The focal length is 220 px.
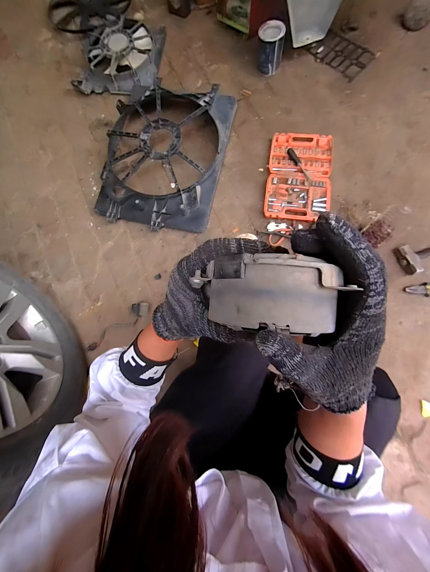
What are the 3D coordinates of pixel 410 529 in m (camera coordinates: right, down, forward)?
(0.196, 0.245, 0.221)

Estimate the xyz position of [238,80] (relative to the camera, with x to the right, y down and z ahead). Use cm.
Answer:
(11.0, -94.3, 105.1)

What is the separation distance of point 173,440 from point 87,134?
4.296ft

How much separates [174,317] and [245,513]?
22.4cm

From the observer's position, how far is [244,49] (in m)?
1.074

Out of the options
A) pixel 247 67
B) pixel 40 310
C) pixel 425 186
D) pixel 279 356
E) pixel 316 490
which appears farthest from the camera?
pixel 247 67

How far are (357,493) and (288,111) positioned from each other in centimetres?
124.3

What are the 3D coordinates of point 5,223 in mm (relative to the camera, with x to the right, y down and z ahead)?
(-935, -280, 1000)

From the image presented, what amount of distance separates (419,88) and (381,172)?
42.5 centimetres

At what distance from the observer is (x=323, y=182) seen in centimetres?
90.3

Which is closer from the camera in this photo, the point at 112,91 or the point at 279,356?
the point at 279,356

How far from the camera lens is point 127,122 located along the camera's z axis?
3.416ft

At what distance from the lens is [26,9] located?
121.9cm

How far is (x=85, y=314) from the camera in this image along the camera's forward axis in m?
0.895

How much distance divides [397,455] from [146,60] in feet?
6.119

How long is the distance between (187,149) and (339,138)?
0.635 metres

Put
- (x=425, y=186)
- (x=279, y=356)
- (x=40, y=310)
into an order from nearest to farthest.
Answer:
(x=279, y=356), (x=40, y=310), (x=425, y=186)

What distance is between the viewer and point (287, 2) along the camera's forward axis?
87.1 centimetres

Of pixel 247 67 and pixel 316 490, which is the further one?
pixel 247 67

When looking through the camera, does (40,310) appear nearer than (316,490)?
No

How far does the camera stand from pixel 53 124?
1.070m

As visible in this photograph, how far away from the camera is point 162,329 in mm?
254

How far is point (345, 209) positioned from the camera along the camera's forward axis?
89.0 cm
